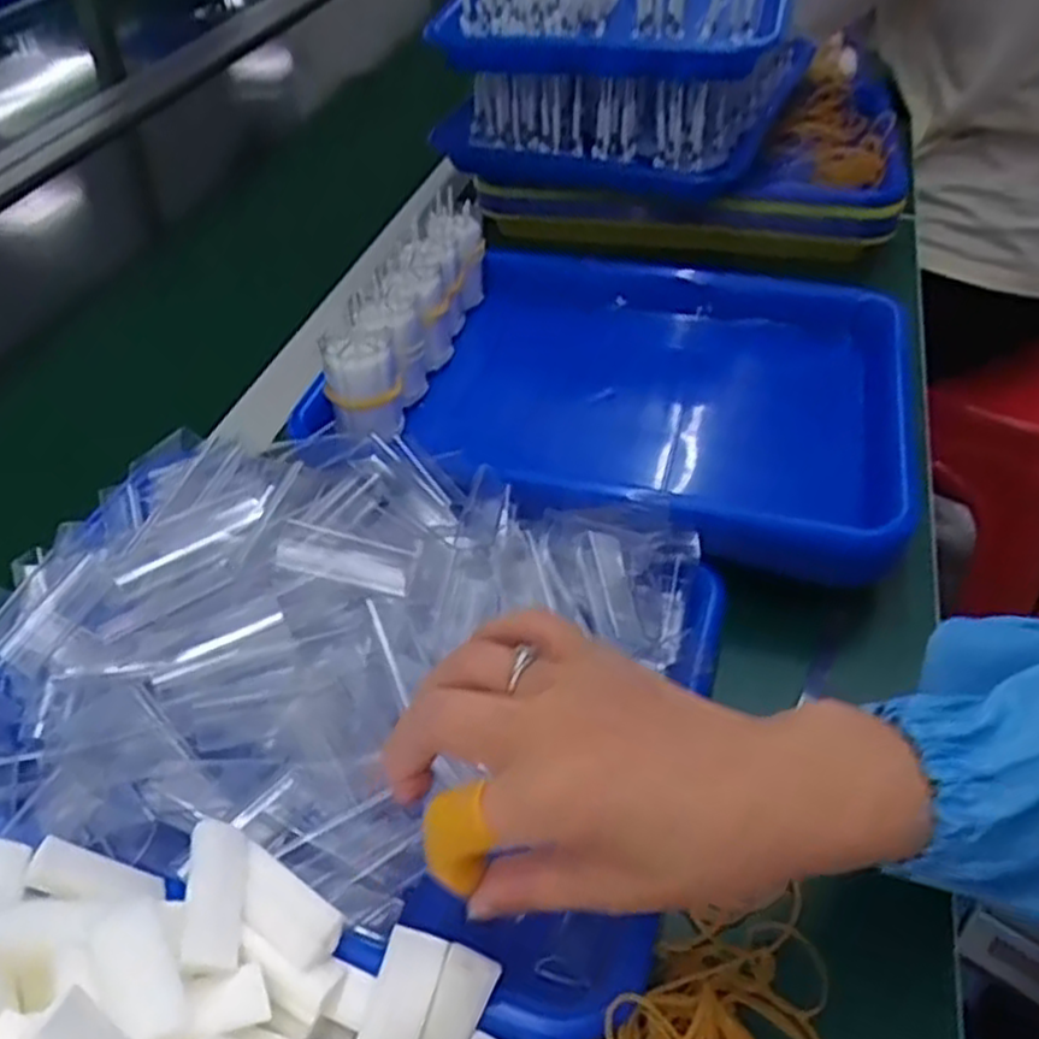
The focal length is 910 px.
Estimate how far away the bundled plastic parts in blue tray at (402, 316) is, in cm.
55.6
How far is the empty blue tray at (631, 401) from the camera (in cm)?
55.5
